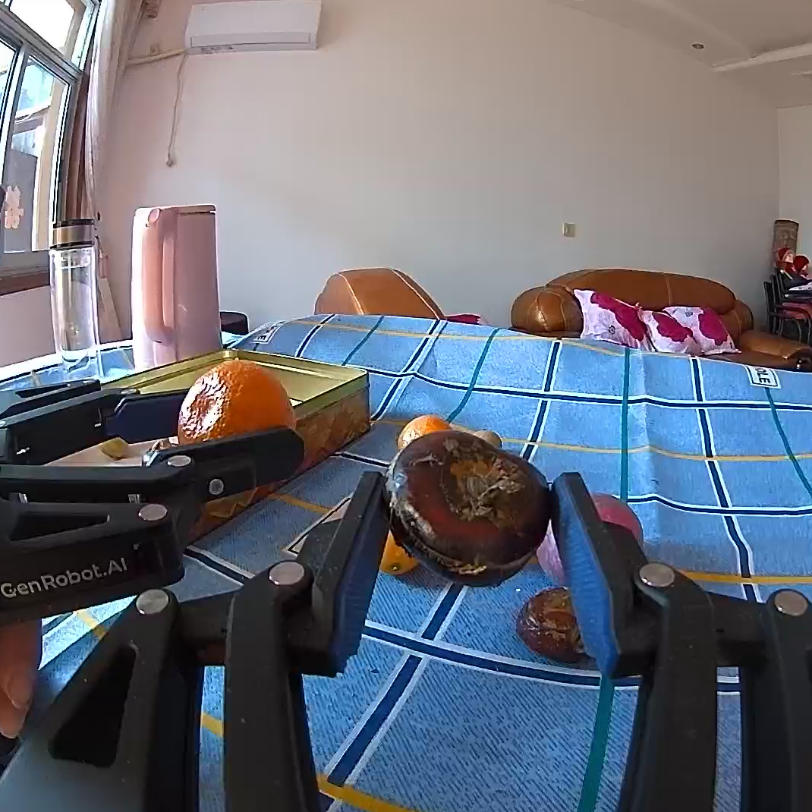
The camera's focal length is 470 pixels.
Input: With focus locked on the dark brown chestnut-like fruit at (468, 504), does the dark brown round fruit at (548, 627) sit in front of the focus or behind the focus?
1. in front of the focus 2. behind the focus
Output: 2
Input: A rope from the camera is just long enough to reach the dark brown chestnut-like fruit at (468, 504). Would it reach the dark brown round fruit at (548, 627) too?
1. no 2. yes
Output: 1
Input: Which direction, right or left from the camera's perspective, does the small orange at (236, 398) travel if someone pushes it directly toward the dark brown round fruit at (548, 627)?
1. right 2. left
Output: 1
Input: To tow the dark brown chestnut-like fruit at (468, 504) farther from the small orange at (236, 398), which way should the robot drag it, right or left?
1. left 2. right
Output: 2
